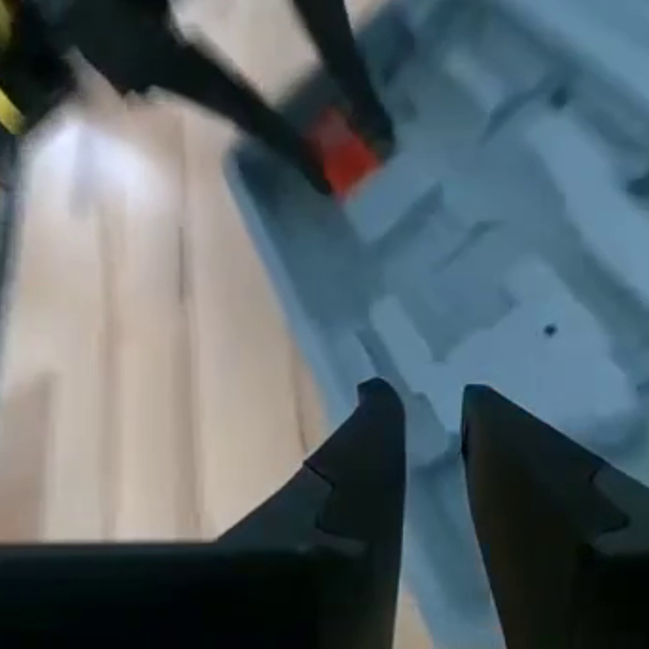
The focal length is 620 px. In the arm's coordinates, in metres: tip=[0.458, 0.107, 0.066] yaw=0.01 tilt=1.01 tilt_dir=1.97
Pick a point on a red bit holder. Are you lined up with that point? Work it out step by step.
Red bit holder: at (349, 157)
Where the gripper would land if it went straight down: (543, 488)
Error right in the picture ≈ -0.048 m
Error up in the picture ≈ 0.118 m
Picture right, in the arm's axes = (cos(yaw), sin(yaw)) = (cos(0.01), sin(0.01)) = (1.000, 0.010)
Picture up, in the arm's axes = (-sin(yaw), cos(yaw)) = (-0.010, 1.000)
Move = error right × picture right + error up × picture up = -0.048 × (1.000, 0.010) + 0.118 × (-0.010, 1.000) = (-0.049, 0.118) m
Target = tip + move = (0.458, 0.107) + (-0.049, 0.118) = (0.409, 0.225) m
Distance to move = √((-0.049)² + 0.118²) = 0.128 m
Lined up (within 0.02 m)? 0.128 ≥ 0.02, so no
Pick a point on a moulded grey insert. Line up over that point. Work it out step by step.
Moulded grey insert: at (428, 279)
Where the gripper would land if it went straight down: (543, 488)
Error right in the picture ≈ -0.024 m
Error up in the picture ≈ 0.065 m
Picture right, in the arm's axes = (cos(yaw), sin(yaw)) = (cos(0.01), sin(0.01)) = (1.000, 0.010)
Picture up, in the arm's axes = (-sin(yaw), cos(yaw)) = (-0.010, 1.000)
Move = error right × picture right + error up × picture up = -0.024 × (1.000, 0.010) + 0.065 × (-0.010, 1.000) = (-0.025, 0.065) m
Target = tip + move = (0.458, 0.107) + (-0.025, 0.065) = (0.433, 0.172) m
Distance to move = √((-0.025)² + 0.065²) = 0.070 m
Already lined up (within 0.02 m)? 0.070 ≥ 0.02, so no
